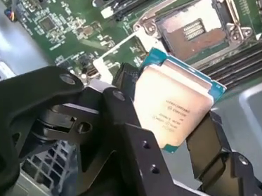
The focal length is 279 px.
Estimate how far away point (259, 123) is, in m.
0.274
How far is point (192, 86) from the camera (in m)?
0.141
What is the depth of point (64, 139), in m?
0.105
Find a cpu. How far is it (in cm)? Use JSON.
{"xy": [174, 108], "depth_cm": 14.3}
